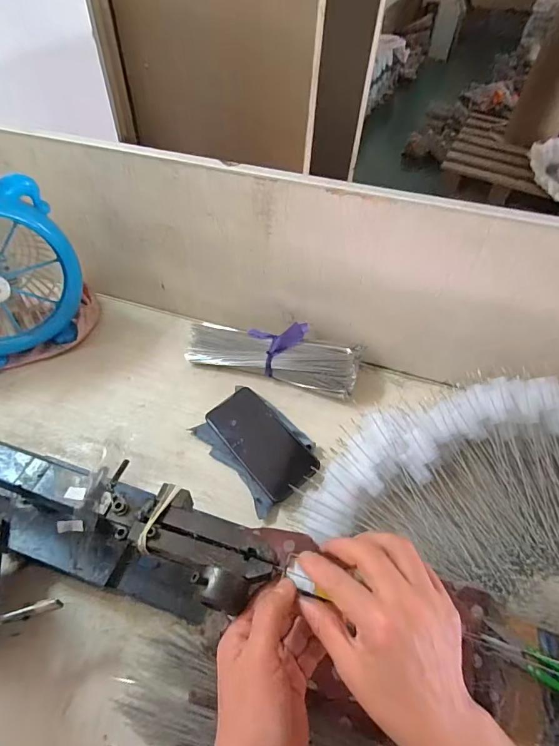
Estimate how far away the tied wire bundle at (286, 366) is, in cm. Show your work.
Edge pixels: (188, 343), (357, 375)
True size ≈ 25.9 cm
Apparent size = √((357 - 188)² + (375 - 343)²) = 172 px
Focal length ≈ 410 px
Distance from the camera = focal length × true size / apparent size = 410 × 25.9 / 172 = 61.7 cm
